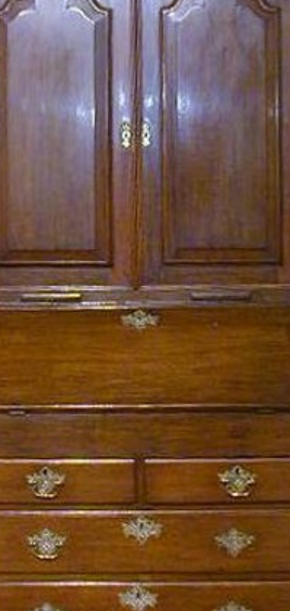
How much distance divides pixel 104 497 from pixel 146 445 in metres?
0.17

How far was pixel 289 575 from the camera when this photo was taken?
215 centimetres

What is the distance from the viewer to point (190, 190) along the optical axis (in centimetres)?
240

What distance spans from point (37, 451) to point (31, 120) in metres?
0.91

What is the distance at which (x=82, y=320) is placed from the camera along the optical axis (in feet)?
7.67

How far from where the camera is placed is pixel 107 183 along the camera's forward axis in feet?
7.87

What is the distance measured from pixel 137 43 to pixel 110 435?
108cm

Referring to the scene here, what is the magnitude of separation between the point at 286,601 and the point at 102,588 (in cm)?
46

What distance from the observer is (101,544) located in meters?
2.14

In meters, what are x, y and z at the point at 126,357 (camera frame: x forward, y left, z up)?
(2.24, 0.05, -0.14)

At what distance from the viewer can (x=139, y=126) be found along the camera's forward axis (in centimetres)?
238

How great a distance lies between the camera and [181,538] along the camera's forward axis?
2.14m

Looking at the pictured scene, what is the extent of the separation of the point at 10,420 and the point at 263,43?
1240 mm

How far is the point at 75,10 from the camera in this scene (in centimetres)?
236

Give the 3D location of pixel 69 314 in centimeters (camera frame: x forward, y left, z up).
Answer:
(236, 21, -2)

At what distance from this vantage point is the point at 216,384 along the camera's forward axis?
2.18m

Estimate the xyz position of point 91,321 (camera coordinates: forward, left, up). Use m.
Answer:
(2.34, 0.15, -0.04)

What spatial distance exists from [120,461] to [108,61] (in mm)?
1089
